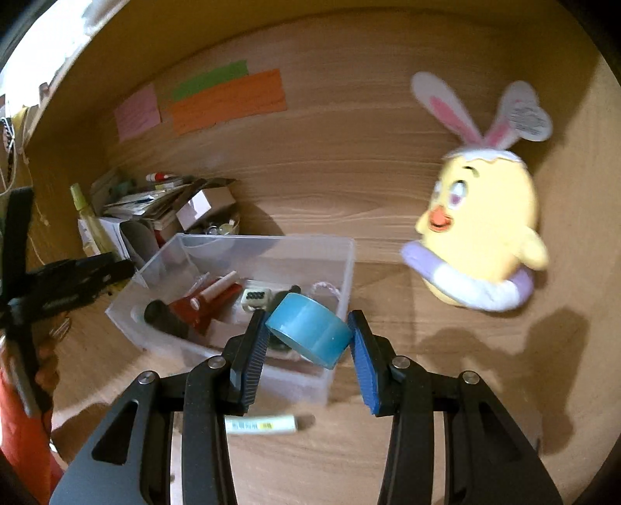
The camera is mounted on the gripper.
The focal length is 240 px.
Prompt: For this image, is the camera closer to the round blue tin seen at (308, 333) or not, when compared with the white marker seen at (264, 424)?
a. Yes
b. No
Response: a

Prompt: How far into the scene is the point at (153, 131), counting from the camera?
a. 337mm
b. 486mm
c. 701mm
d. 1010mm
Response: a

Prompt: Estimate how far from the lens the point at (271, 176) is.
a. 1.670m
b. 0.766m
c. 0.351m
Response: c

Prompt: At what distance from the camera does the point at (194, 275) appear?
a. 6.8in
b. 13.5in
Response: b

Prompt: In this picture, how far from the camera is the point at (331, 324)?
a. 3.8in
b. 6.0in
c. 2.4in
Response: a

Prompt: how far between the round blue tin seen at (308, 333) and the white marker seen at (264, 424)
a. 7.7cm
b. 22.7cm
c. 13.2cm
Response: c

